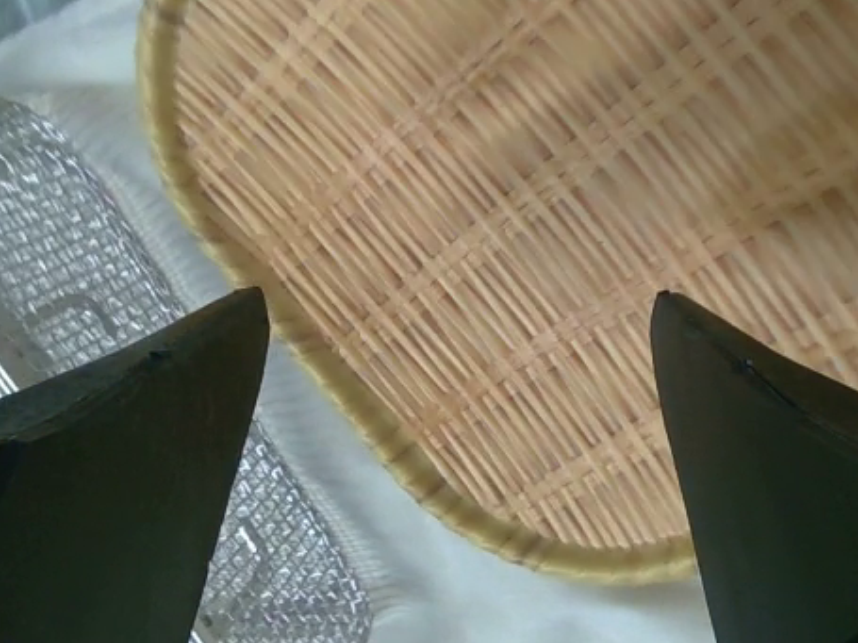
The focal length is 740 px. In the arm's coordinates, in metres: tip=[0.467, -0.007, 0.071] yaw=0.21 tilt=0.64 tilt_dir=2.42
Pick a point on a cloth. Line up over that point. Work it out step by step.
Cloth: at (457, 608)
Spot straight below the gripper: (542, 224)
Gap right in the image: about -0.030 m
Gap up in the image: about -0.154 m
Image right, in the arm's axes = (cos(yaw), sin(yaw)) = (cos(0.21), sin(0.21)) = (0.978, 0.208)
Image up, in the arm's axes = (-sin(yaw), cos(yaw)) = (-0.208, 0.978)
Move = gap right * image right + gap up * image up = -0.030 * (0.978, 0.208) + (-0.154) * (-0.208, 0.978) = (0.003, -0.157) m
New position = tip + move = (0.467, -0.007) + (0.003, -0.157) = (0.470, -0.164) m
Distance to move = sqrt(0.003^2 + (-0.157)^2) = 0.157 m
Lined up to begin with (within 0.02 m)? 0.157 >= 0.02, so no
